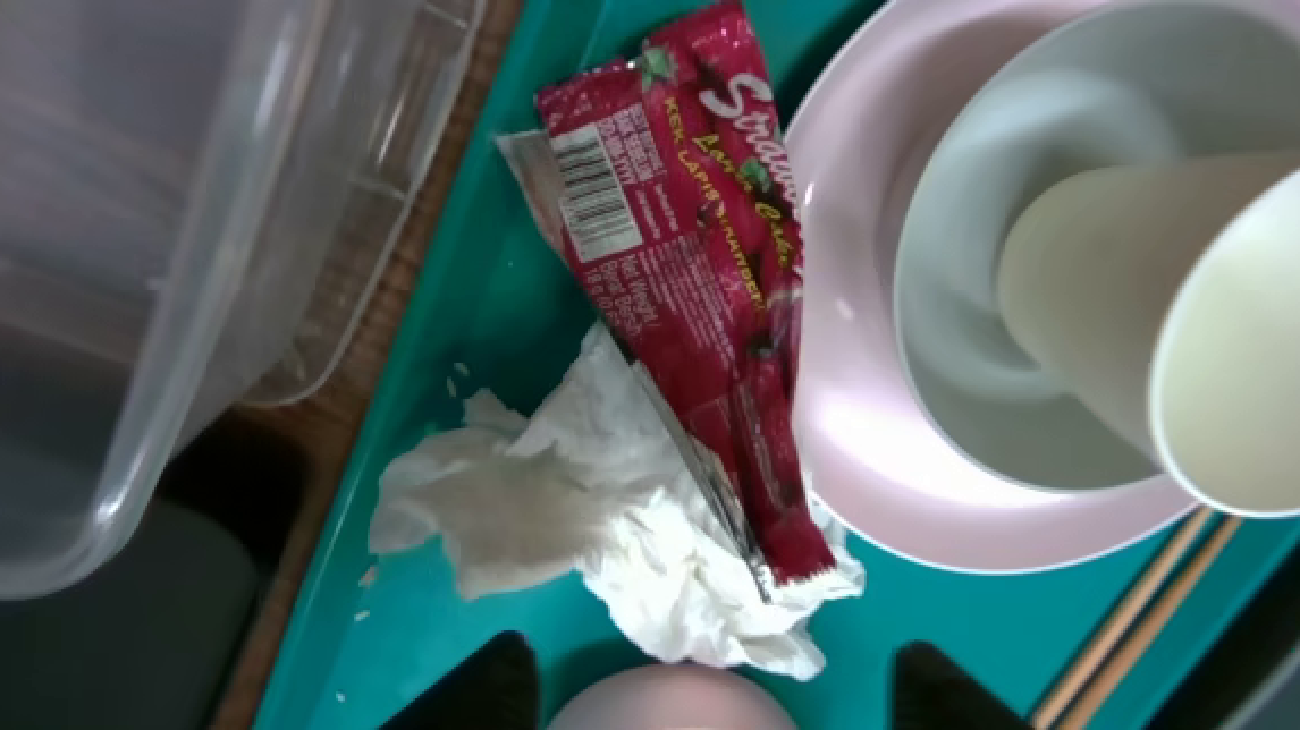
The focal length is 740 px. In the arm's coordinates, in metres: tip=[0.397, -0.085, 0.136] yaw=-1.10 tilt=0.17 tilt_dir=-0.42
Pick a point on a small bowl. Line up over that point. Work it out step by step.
Small bowl: at (661, 710)
Spot straight below the gripper: (663, 420)
Gap right in the picture ≈ -0.001 m
Gap up in the picture ≈ -0.102 m
Picture right, in the arm's axes = (cos(yaw), sin(yaw)) = (cos(-1.10), sin(-1.10)) = (0.454, -0.891)
Picture up, in the arm's axes = (-sin(yaw), cos(yaw)) = (0.891, 0.454)
Move = gap right * picture right + gap up * picture up = -0.001 * (0.454, -0.891) + (-0.102) * (0.891, 0.454) = (-0.091, -0.045) m
New position = tip + move = (0.397, -0.085) + (-0.091, -0.045) = (0.306, -0.130) m
Distance to move = sqrt((-0.091)^2 + (-0.045)^2) = 0.102 m
Lined up before the move (within 0.02 m)? 0.102 >= 0.02, so no
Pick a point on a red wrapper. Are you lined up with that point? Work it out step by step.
Red wrapper: at (681, 230)
Spot straight below the gripper: (663, 420)
Gap right in the picture ≈ 0.007 m
Gap up in the picture ≈ 0.044 m
Picture right, in the arm's axes = (cos(yaw), sin(yaw)) = (cos(-1.10), sin(-1.10)) = (0.454, -0.891)
Picture up, in the arm's axes = (-sin(yaw), cos(yaw)) = (0.891, 0.454)
Move = gap right * picture right + gap up * picture up = 0.007 * (0.454, -0.891) + 0.044 * (0.891, 0.454) = (0.042, 0.014) m
New position = tip + move = (0.397, -0.085) + (0.042, 0.014) = (0.439, -0.071) m
Distance to move = sqrt(0.042^2 + 0.014^2) = 0.044 m
Lined up (within 0.02 m)? 0.044 >= 0.02, so no
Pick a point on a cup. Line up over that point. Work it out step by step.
Cup: at (1221, 282)
Spot straight below the gripper: (663, 420)
Gap right in the picture ≈ 0.111 m
Gap up in the picture ≈ 0.039 m
Picture right, in the arm's axes = (cos(yaw), sin(yaw)) = (cos(-1.10), sin(-1.10)) = (0.454, -0.891)
Picture up, in the arm's axes = (-sin(yaw), cos(yaw)) = (0.891, 0.454)
Move = gap right * picture right + gap up * picture up = 0.111 * (0.454, -0.891) + 0.039 * (0.891, 0.454) = (0.085, -0.081) m
New position = tip + move = (0.397, -0.085) + (0.085, -0.081) = (0.482, -0.166) m
Distance to move = sqrt(0.085^2 + (-0.081)^2) = 0.117 m
Lined up before the move (within 0.02 m)? 0.117 >= 0.02, so no
